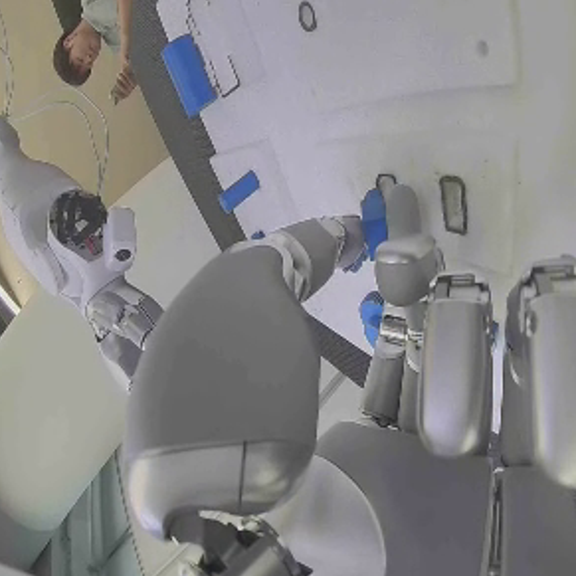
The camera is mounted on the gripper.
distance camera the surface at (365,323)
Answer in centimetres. The surface at (365,323) sits about 22.0 cm away.
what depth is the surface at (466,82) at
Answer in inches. It's roughly 2.5 in from the lens.
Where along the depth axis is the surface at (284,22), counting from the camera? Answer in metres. That's 0.115 m.
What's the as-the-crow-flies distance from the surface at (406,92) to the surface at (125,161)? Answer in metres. Somewhere around 1.529 m.
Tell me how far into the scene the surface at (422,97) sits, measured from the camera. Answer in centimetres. Maybe 8.4 cm.
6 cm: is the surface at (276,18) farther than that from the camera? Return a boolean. True
